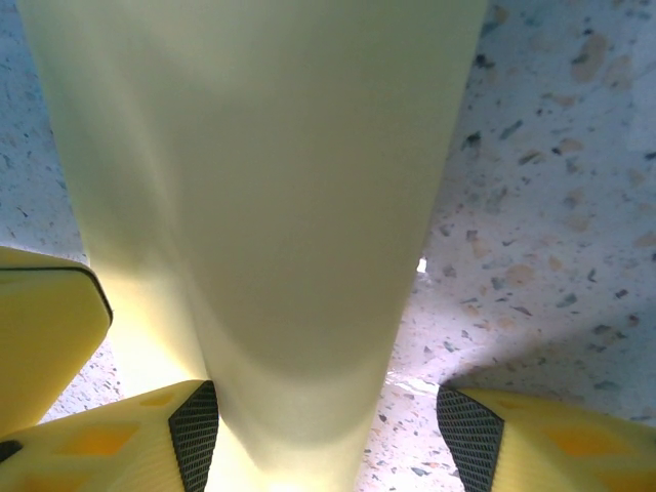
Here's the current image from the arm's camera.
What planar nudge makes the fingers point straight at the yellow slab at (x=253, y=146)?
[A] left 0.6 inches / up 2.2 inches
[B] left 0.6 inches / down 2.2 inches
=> [A]
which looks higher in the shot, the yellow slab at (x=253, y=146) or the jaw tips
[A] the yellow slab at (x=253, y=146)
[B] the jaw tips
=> [A]
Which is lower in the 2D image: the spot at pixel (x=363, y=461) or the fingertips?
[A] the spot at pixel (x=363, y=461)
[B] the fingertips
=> [A]
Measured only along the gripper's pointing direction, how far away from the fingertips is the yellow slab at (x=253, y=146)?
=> 0.2 inches.
